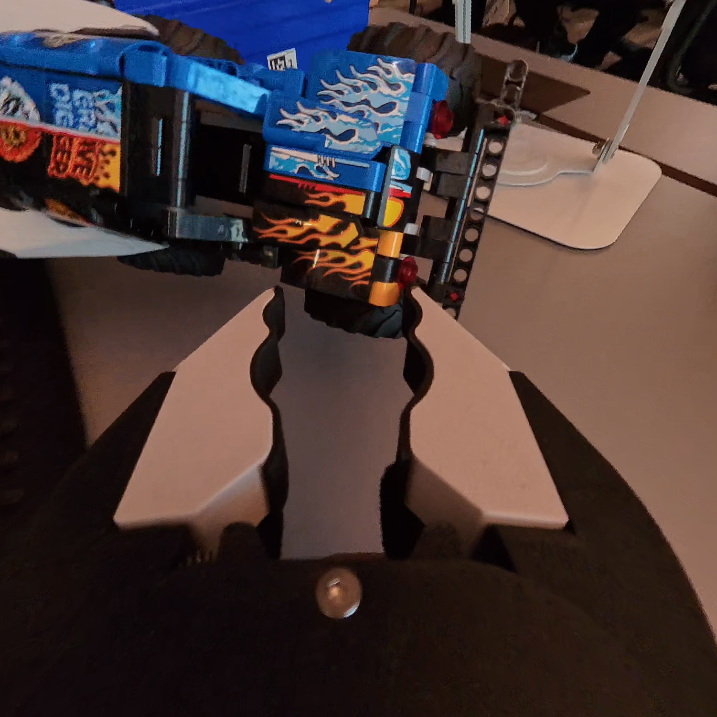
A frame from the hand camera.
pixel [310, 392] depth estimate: 23.2 cm
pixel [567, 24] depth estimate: 196.9 cm
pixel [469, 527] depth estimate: 6.8 cm
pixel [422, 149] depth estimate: 12.0 cm
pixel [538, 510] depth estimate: 6.7 cm
